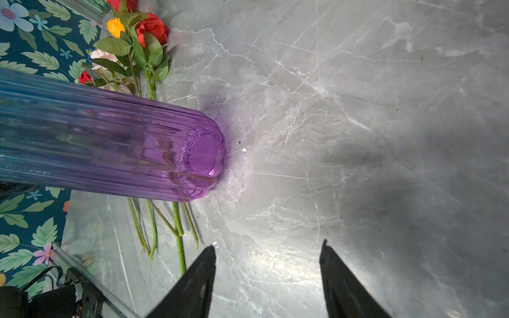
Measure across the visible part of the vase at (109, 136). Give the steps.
True size ≈ 8.3 cm
Opposite edges: (103, 193), (115, 93)
Size in the image = √((115 - 103)² + (193 - 93)²) = 101 px
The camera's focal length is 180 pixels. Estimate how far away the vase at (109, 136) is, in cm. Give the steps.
Depth = focal length × true size / size in the image = 180 × 8.3 / 101 = 14.8 cm
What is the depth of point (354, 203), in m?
0.144
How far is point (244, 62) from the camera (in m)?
0.232
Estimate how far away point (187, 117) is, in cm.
18.5
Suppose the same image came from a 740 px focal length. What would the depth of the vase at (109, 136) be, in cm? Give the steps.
Depth = focal length × true size / size in the image = 740 × 8.3 / 101 = 60.8 cm
